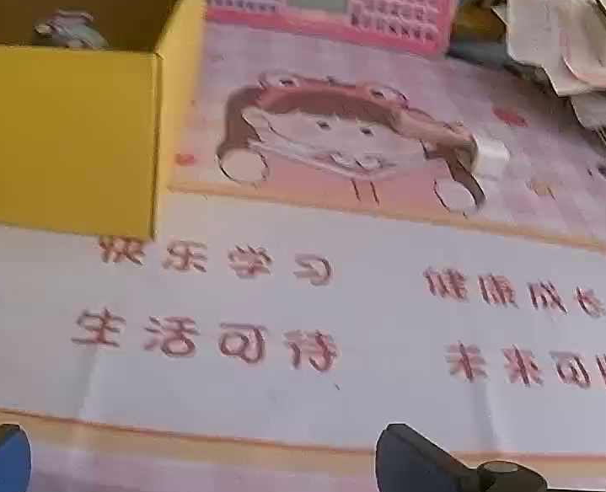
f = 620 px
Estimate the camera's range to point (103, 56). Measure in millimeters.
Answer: I'd say 287 millimeters.
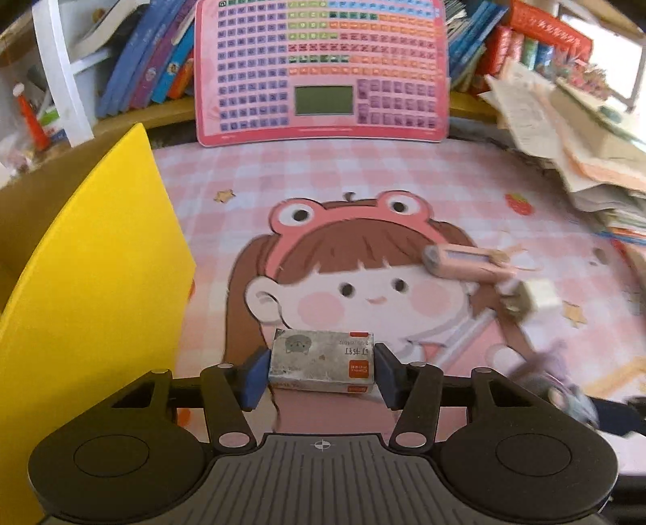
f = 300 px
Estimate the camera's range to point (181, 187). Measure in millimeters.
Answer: I'd say 278 millimeters.
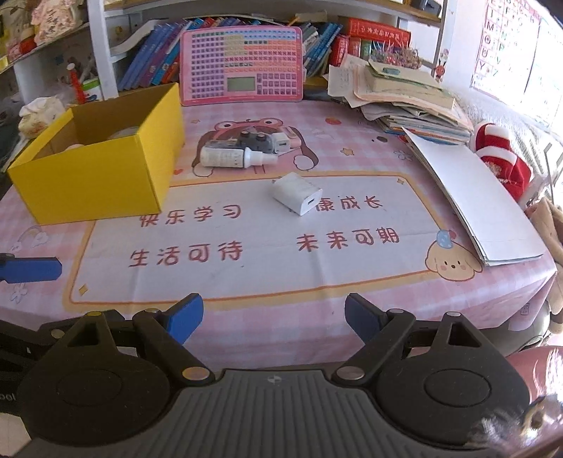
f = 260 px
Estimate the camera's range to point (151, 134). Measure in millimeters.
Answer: I'd say 284 millimeters.
